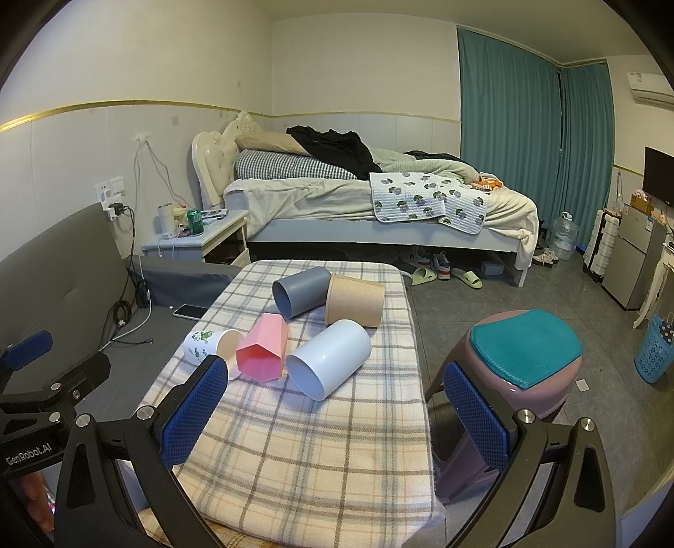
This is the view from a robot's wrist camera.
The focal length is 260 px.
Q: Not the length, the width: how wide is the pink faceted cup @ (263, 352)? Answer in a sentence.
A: A gripper closing on the pink faceted cup @ (263, 352) needs an opening of about 6 cm.
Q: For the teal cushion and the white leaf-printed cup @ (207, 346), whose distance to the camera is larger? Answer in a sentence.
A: Between the white leaf-printed cup @ (207, 346) and the teal cushion, the one that lies farther from the camera is the teal cushion.
